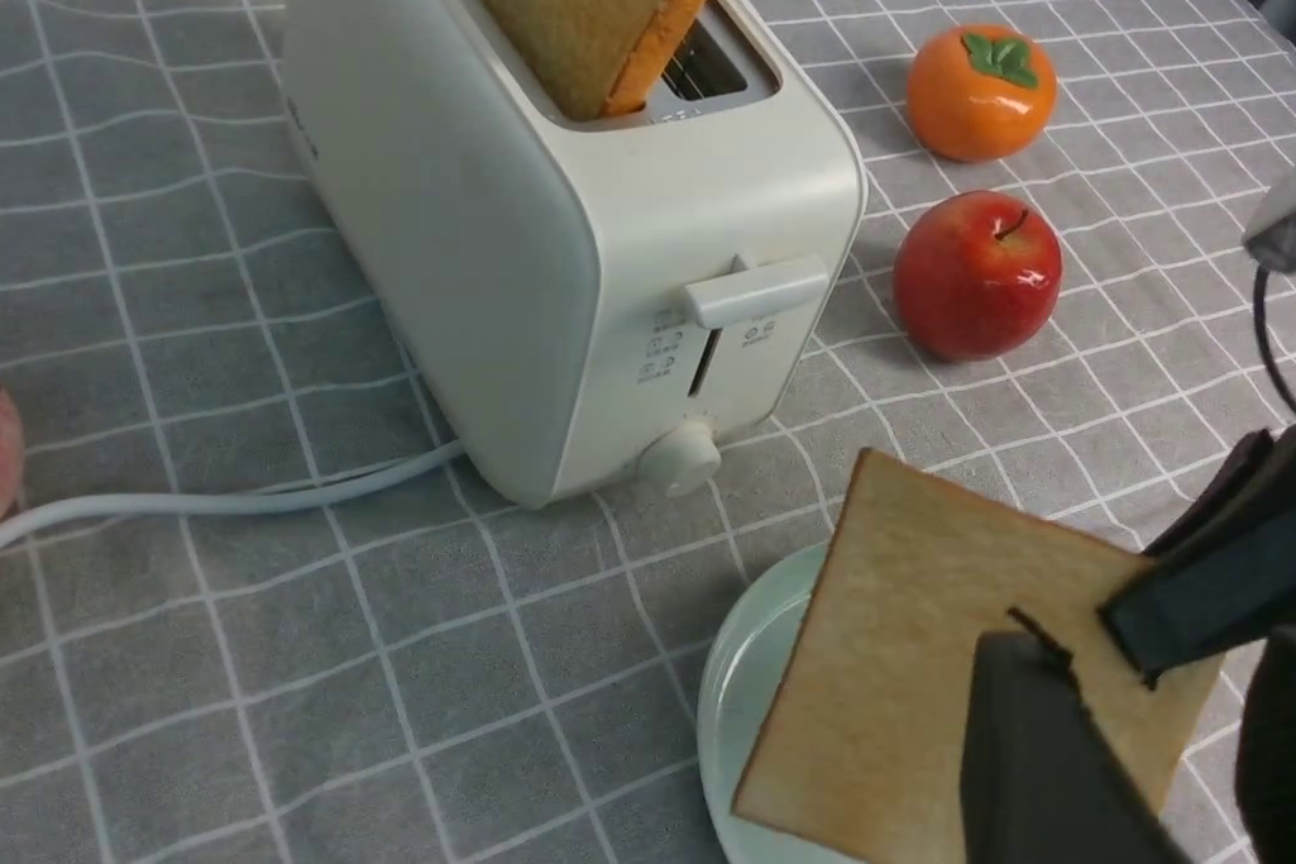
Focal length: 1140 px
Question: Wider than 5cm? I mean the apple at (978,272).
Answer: yes

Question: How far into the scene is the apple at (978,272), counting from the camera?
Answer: 20.9in

